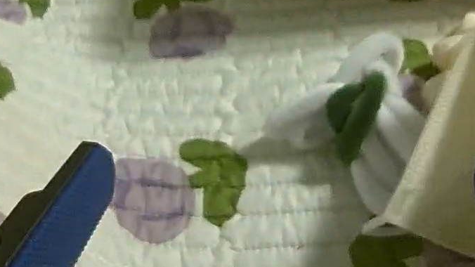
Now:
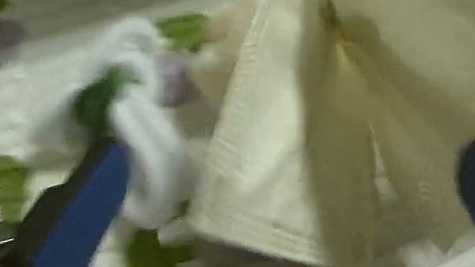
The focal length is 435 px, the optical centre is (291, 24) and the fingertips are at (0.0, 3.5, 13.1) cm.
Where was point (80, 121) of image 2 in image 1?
[328, 119]
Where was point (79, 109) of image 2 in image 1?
[330, 109]
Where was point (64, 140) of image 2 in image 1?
[304, 134]
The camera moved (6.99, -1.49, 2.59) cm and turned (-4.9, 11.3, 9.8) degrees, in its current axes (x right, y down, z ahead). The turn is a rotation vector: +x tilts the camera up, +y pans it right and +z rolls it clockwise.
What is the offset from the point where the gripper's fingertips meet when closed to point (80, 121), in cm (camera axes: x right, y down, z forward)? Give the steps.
Match in image 1: (328, 119)
Lens distortion: too large to triangulate
Estimated depth ~ 15.2 cm
Right of the camera ~ -8.2 cm
Down from the camera ~ 3.8 cm
From the fingertips = (right, down, depth) - fingertips = (-8.2, 3.8, 15.2) - (0.0, 3.5, 13.1) = (-8.2, 0.3, 2.1) cm
If I closed now, would that point be between the fingertips? no
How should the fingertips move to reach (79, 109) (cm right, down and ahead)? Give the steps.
Match in image 1: (330, 109)
Lens distortion: too large to triangulate
Estimated depth ~ 15.1 cm
Right of the camera ~ -8.1 cm
Down from the camera ~ 3.3 cm
From the fingertips = (right, down, depth) - fingertips = (-8.1, 3.3, 15.1) - (0.0, 3.5, 13.1) = (-8.1, -0.2, 2.0) cm
If I closed now, would that point be between the fingertips? no
